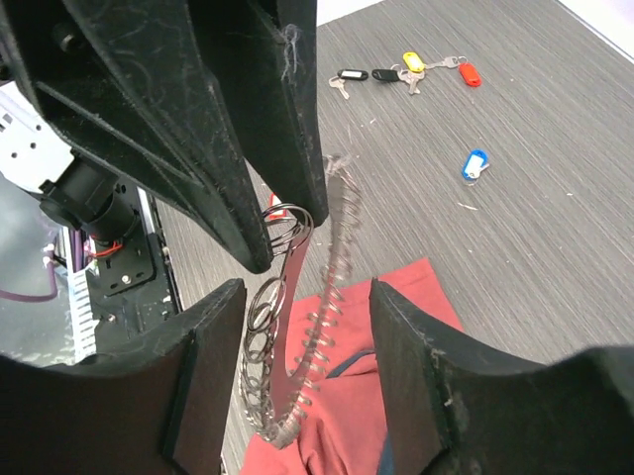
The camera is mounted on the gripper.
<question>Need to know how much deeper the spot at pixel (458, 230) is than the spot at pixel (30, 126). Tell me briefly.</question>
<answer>112 mm behind.</answer>
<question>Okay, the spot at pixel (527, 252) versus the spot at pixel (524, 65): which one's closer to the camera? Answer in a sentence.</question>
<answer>I'd say the spot at pixel (527, 252).</answer>
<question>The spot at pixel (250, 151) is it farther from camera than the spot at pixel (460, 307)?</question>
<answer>No.</answer>
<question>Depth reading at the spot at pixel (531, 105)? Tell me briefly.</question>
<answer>539 mm, roughly.</answer>
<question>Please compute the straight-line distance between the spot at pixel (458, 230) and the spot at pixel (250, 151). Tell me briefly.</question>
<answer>Estimated: 398 mm.</answer>
